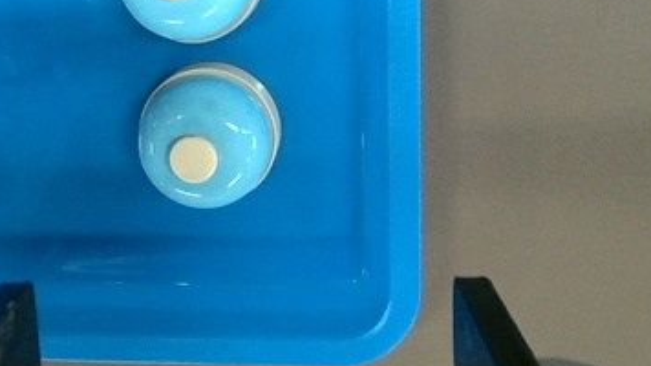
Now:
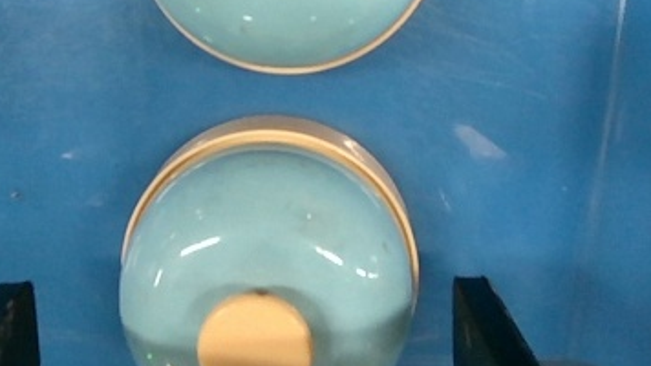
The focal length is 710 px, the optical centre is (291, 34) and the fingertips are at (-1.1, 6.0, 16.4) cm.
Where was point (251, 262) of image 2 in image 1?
[189, 125]
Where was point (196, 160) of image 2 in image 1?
[164, 87]
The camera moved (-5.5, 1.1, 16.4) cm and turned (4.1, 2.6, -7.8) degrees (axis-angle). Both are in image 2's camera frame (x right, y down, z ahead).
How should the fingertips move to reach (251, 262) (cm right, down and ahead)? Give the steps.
Match in image 1: (189, 125)
Lens distortion: small
Corrected for the turn = (189, 125) rotated by (-4.1, -2.6, 7.8) degrees = (139, 161)
Shift in x = 139 − 251 = -112 px
Pixels from centre = 139 − 291 = -152 px
Depth = (focal length × move right − pixels from centre × move ahead) ÷ shift = (710 × (-5.5) − (-152) × 16.4) ÷ (-112) = (-3905 − (-2492.8)) ÷ (-112) = -1412.2 ÷ (-112) = 12.6 cm
Right of the camera = (x − centre x) × depth ÷ focal length = (251 − 291) × 12.6 ÷ 710 = -0.7 cm
Down from the camera = (y − centre y) × depth ÷ focal length = (262 − 34) × 12.6 ÷ 710 = 4.0 cm
Offset = (right, down, depth) − fingertips = (-0.7, 4.0, 12.6) − (-1.1, 6.0, 16.4) = (0.4, -2.0, -3.8) cm
Between the fingers? no
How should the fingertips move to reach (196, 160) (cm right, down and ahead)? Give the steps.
Match in image 1: (164, 87)
Lens distortion: small
Corrected for the turn = (164, 87) rotated by (-4.1, -2.6, 7.8) degrees = (120, 119)
Shift in x = 120 − 196 = -76 px
Pixels from centre = 120 − 291 = -171 px
Depth = (focal length × move right − pixels from centre × move ahead) ÷ shift = (710 × (-5.5) − (-171) × 16.4) ÷ (-76) = (-3905 − (-2804.4)) ÷ (-76) = -1100.6 ÷ (-76) = 14.5 cm
Right of the camera = (x − centre x) × depth ÷ focal length = (196 − 291) × 14.5 ÷ 710 = -1.9 cm
Down from the camera = (y − centre y) × depth ÷ focal length = (160 − 34) × 14.5 ÷ 710 = 2.6 cm
Offset = (right, down, depth) − fingertips = (-1.9, 2.6, 14.5) − (-1.1, 6.0, 16.4) = (-0.8, -3.4, -1.9) cm
Between the fingers? no
